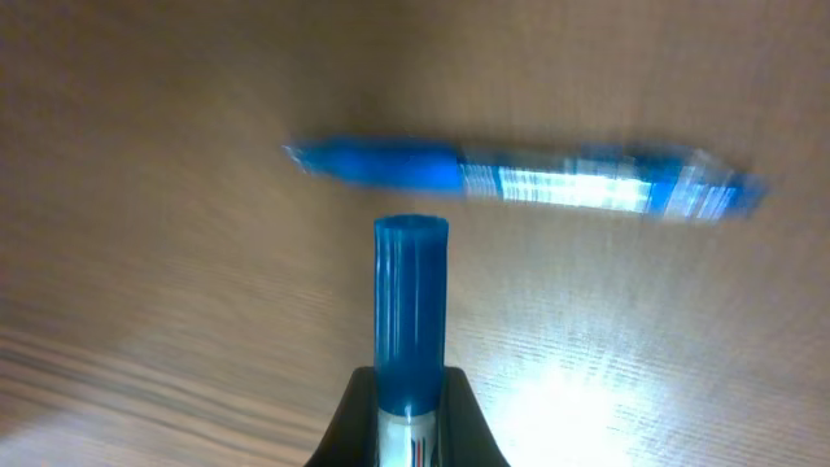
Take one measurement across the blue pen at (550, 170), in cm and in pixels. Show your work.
Physical size ≈ 15.0 cm
Opposite edges: (285, 146), (766, 190)
Size in the image = √((766 − 285)² + (190 − 146)²) = 483 px
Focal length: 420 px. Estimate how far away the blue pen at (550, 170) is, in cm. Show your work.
Distance = focal length × physical size / size in the image = 420 × 15.0 / 483 = 13.0 cm
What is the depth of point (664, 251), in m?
0.134
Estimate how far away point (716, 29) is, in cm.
11.6
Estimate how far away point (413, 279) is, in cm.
7.9
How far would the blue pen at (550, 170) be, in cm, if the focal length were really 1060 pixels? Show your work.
Distance = focal length × physical size / size in the image = 1060 × 15.0 / 483 = 32.9 cm
